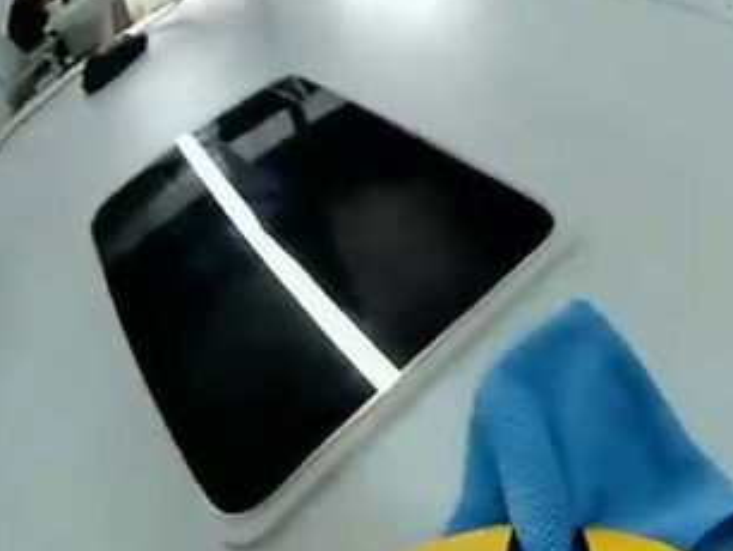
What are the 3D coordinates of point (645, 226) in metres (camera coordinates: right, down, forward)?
(0.103, -0.020, 0.168)

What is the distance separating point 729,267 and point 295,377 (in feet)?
0.515

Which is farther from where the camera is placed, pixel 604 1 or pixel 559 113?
pixel 604 1

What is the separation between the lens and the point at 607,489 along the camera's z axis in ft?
0.335

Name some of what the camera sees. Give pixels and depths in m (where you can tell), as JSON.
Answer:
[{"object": "mirror", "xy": [314, 281]}, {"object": "blue cleaning cloth", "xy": [590, 437], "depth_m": 0.109}]

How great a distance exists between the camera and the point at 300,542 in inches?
5.26

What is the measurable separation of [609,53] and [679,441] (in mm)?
243

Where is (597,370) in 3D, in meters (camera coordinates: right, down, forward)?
(0.059, 0.025, 0.119)

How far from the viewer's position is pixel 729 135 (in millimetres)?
189

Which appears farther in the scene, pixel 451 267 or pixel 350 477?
pixel 451 267

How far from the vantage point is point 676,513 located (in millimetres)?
93

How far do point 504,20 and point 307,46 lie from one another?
0.471ft

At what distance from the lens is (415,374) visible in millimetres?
154

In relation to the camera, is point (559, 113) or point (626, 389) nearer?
point (626, 389)

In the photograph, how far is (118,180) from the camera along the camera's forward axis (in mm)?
305

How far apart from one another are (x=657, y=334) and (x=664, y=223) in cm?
5.1

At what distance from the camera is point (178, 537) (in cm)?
14.5

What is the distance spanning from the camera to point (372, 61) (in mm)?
307
